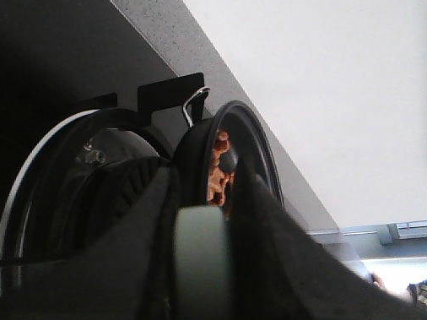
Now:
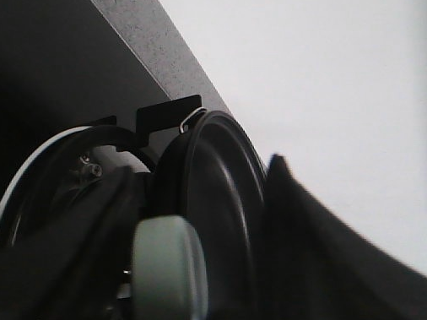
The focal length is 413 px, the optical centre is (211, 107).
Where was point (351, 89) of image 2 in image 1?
[355, 48]
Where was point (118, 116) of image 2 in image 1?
[119, 93]
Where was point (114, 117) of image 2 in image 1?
[115, 95]
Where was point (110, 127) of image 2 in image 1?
[114, 109]
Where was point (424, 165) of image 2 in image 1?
[423, 119]
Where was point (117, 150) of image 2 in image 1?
[119, 130]
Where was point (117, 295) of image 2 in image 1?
on the gripper
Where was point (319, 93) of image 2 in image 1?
[322, 52]
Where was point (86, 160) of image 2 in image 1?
[89, 147]
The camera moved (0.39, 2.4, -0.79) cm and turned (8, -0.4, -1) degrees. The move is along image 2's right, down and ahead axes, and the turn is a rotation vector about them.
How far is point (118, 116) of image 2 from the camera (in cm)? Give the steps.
Same point in image 1: (119, 93)
Lens distortion: small
With the camera's turn undone = (119, 93) rotated by (-8, 0.4, 1) degrees = (121, 149)
Disparity in y = 149 - 116 = 33 px
Pixels from centre = 149 - 107 = 42 px
Depth = (focal length * move down - pixels from centre * move ahead) / disparity = (413 * 2.4 - 42 * (-0.79)) / 33 = (991.2 - (-33.18)) / 33 = 1024.38 / 33 = 31.0 cm
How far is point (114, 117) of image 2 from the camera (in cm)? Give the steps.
Same point in image 1: (115, 95)
Lens distortion: small
With the camera's turn undone = (115, 95) rotated by (-8, 0.4, 1) degrees = (117, 151)
Disparity in y = 151 - 117 = 34 px
Pixels from centre = 151 - 107 = 44 px
Depth = (focal length * move down - pixels from centre * move ahead) / disparity = (413 * 2.4 - 44 * (-0.79)) / 34 = (991.2 - (-34.76)) / 34 = 1025.96 / 34 = 30.2 cm
